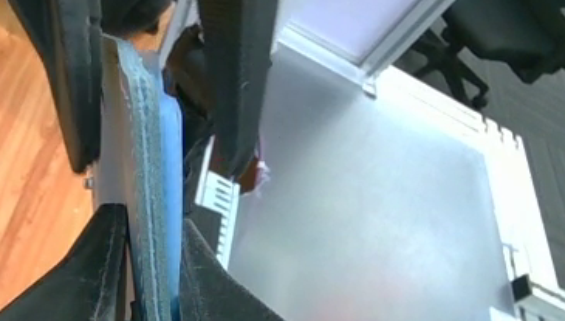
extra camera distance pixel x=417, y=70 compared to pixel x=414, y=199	1.865 m
